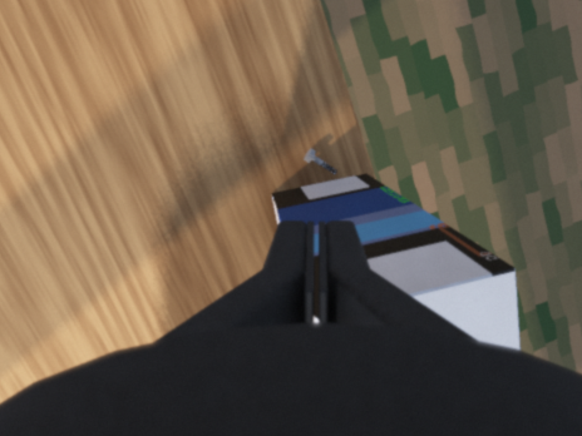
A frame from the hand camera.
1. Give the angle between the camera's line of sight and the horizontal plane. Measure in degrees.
Around 73 deg.
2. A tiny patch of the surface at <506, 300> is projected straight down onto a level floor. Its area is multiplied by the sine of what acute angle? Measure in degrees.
Around 90 deg.
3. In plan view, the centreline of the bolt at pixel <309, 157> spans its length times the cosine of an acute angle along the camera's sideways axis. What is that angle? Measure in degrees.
Around 33 deg.
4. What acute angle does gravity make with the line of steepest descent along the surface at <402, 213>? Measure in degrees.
Around 0 deg.
